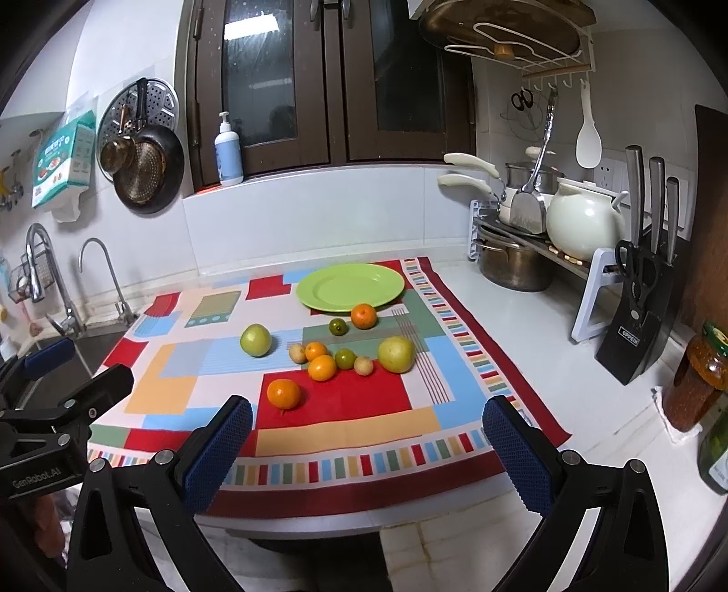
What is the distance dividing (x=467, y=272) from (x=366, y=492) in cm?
56.1

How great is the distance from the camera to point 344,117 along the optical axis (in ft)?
1.864

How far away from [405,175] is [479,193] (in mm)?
211

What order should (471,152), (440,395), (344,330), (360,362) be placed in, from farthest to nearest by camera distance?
(471,152)
(344,330)
(360,362)
(440,395)

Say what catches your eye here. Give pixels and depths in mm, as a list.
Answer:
- patterned cloth [182,364]: 392 mm
- empty green plate [351,287]: 595 mm
- pot rack [537,242]: 458 mm

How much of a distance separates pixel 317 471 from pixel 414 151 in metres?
0.719

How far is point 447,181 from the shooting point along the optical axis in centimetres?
59.1

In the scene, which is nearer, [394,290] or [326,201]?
[394,290]

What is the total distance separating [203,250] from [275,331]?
34.4cm

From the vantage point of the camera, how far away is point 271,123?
0.549 m

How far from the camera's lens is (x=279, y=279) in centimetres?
64.2

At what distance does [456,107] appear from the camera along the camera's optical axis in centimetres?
58.0

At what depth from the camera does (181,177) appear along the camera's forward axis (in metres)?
0.496

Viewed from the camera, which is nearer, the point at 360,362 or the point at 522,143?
the point at 360,362

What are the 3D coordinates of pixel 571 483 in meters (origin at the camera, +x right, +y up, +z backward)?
(0.056, -0.047, -0.051)

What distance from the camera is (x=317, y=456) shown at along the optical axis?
263mm

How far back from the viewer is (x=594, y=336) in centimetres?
39.4

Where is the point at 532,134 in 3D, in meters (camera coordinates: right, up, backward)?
(0.393, 0.427, -0.484)
